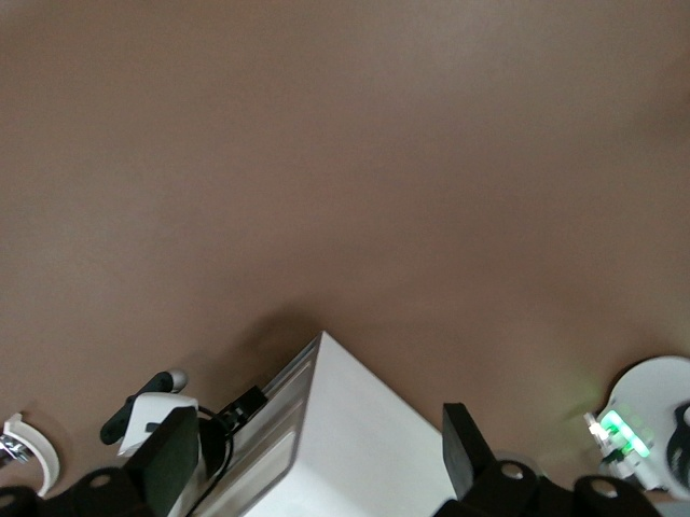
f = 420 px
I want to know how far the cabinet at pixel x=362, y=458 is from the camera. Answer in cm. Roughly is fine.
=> It's about 43 centimeters away.
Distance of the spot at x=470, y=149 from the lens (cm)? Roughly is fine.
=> Depth: 54 centimeters.
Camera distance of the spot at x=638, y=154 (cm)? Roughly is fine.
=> It's roughly 54 centimeters from the lens.
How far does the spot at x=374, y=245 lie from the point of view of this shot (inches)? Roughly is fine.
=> Depth: 23 inches.
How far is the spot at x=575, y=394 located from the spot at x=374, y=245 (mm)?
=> ~393 millimeters
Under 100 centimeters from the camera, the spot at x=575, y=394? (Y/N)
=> Y
